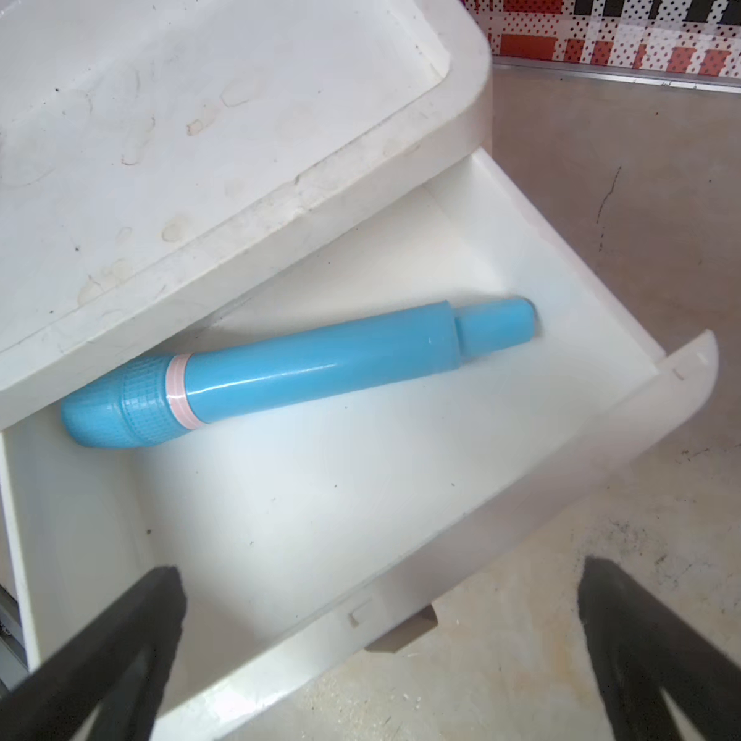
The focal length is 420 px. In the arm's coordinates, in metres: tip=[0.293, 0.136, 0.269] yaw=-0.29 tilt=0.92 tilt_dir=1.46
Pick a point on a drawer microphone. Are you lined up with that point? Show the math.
Drawer microphone: at (311, 366)
Spot straight below the gripper: (409, 593)
Error right in the image ~ -0.048 m
Error up in the image ~ 0.087 m
Image right, in the arm's axes = (cos(yaw), sin(yaw)) = (cos(-0.29), sin(-0.29)) = (0.958, -0.286)
Image up, in the arm's axes = (-sin(yaw), cos(yaw)) = (0.286, 0.958)
Move = error right * image right + error up * image up = -0.048 * (0.958, -0.286) + 0.087 * (0.286, 0.958) = (-0.021, 0.097) m
Target = tip + move = (0.293, 0.136) + (-0.021, 0.097) = (0.272, 0.233) m
Length of the move = sqrt((-0.021)**2 + 0.097**2) = 0.099 m
Lined up (within 0.02 m)? 0.099 >= 0.02, so no
